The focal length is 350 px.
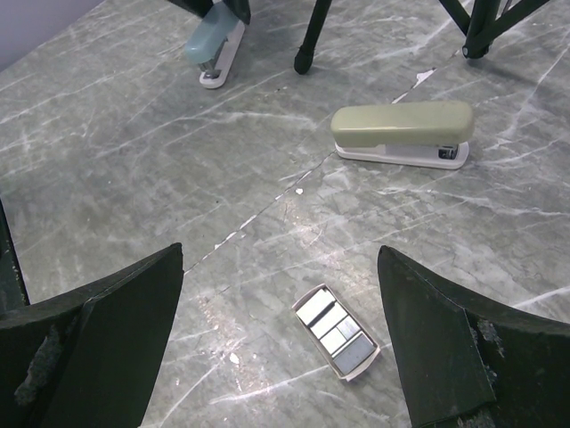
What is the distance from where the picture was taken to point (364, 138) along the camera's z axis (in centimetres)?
27.2

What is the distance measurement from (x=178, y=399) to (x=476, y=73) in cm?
36.4

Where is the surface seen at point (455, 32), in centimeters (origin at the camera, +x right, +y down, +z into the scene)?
(16.2, -17.6, 34.1)

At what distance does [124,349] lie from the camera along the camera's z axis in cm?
9.8

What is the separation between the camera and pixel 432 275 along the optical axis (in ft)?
0.355

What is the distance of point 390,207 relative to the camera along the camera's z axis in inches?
10.86

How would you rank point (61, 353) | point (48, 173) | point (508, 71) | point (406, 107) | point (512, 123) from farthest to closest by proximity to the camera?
point (48, 173), point (508, 71), point (512, 123), point (406, 107), point (61, 353)

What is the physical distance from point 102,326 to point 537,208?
27.6 cm

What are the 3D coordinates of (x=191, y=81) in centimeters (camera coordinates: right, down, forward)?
(-11.7, -15.2, 40.8)

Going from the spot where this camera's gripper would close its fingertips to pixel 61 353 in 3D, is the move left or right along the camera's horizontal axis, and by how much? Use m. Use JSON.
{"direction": "left", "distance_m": 0.042}

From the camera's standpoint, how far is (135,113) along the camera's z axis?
1.337 feet

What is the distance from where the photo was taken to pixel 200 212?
1.047 feet

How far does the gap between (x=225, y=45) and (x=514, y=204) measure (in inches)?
13.06

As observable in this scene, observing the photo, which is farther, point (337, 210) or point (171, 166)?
point (171, 166)

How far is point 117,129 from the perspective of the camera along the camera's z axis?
0.403 meters

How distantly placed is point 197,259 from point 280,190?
93 mm

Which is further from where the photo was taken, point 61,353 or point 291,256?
point 291,256

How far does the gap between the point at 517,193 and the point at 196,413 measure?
279mm

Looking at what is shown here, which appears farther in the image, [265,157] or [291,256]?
[265,157]

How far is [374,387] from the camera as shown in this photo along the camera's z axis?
0.223 metres

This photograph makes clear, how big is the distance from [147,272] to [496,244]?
0.230 metres

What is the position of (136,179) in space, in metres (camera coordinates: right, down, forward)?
(-0.159, -0.033, 0.359)

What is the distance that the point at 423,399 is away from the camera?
97mm

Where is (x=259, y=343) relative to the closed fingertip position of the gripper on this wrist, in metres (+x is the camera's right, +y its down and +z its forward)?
(-0.018, 0.077, 0.104)

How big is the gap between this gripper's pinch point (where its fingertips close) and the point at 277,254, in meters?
0.133

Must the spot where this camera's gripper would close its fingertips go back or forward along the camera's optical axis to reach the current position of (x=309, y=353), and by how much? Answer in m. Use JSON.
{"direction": "forward", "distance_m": 0.092}

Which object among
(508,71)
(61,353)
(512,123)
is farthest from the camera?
(508,71)
